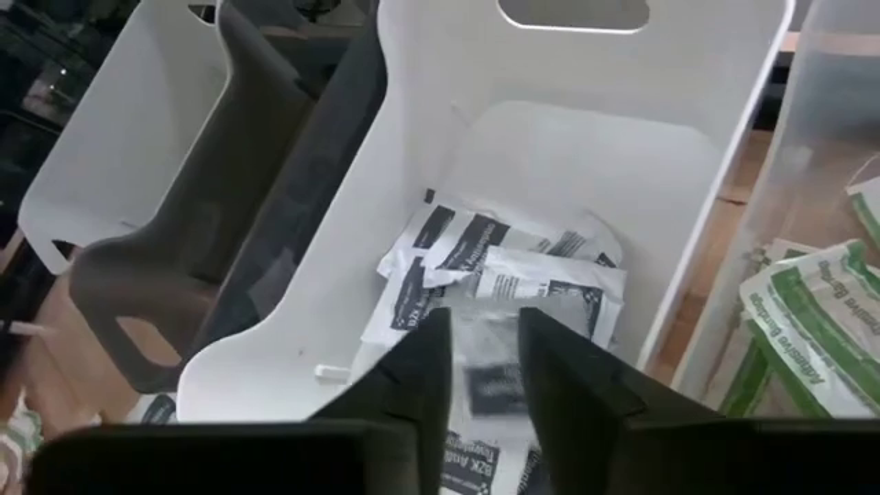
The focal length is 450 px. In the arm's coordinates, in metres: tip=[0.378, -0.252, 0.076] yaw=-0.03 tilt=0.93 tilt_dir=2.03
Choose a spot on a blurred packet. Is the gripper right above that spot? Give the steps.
Blurred packet: pixel (484, 392)
Where the gripper would land: (579, 367)
Offset right in the image ≈ -0.028 m
Offset up in the image ≈ -0.010 m
Image right, in the arm's axes = (cos(yaw), sin(yaw)) = (cos(-0.03), sin(-0.03)) = (1.000, -0.030)
Image up, in the arm's axes = (-sin(yaw), cos(yaw)) = (0.030, 1.000)
Move = offset right × image right + offset up × image up = -0.028 × (1.000, -0.030) + (-0.010) × (0.030, 1.000) = (-0.028, -0.009) m
Target = tip + move = (0.378, -0.252) + (-0.028, -0.009) = (0.350, -0.261) m
Length of the move = √((-0.028)² + (-0.009)²) = 0.029 m
Lined up (within 0.02 m)? 0.029 ≥ 0.02, so no
